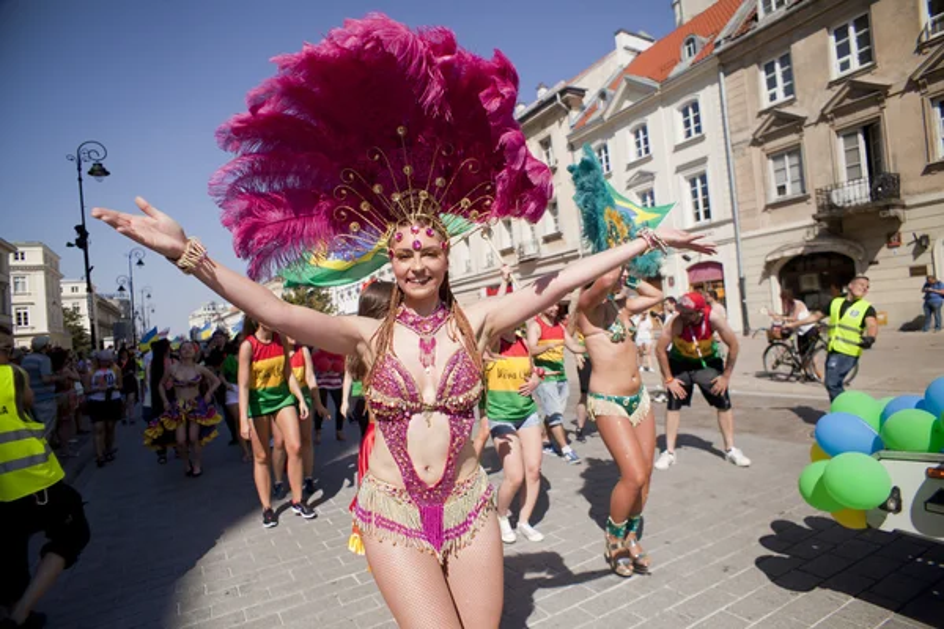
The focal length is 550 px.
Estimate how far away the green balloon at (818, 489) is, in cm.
339.6
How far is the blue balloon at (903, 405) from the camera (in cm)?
370.6
